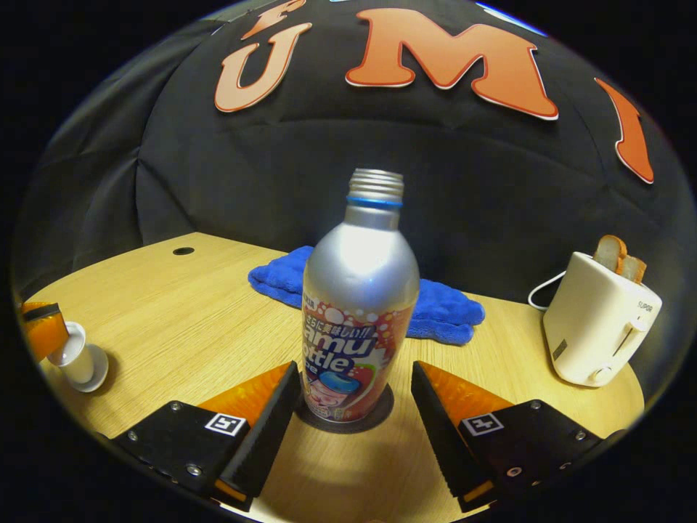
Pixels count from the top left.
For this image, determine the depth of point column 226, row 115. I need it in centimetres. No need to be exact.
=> 36 centimetres.
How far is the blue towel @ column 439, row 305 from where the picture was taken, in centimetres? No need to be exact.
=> Around 28 centimetres.
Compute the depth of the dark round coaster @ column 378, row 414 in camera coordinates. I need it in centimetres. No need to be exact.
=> 14 centimetres.
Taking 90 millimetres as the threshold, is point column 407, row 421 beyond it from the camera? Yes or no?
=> Yes.
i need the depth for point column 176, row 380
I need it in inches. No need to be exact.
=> I'd say 5 inches.
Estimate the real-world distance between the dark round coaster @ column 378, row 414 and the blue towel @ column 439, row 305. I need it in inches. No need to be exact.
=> roughly 7 inches
